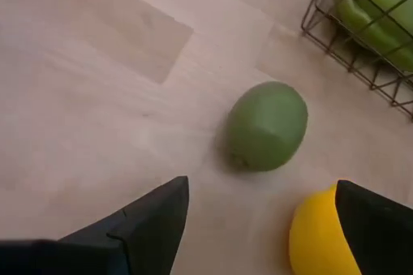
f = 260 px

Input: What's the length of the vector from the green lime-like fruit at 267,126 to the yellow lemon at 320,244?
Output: 3.1 in
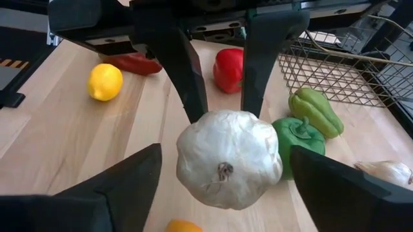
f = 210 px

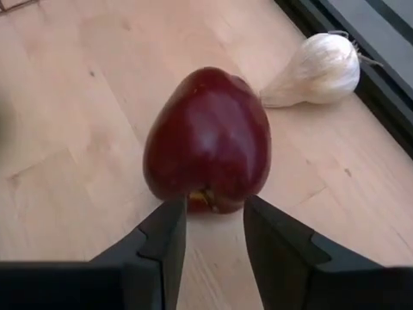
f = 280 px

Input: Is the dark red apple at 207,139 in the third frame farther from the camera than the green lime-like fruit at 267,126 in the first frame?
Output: nope
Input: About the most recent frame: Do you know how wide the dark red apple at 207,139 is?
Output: 2.5 in
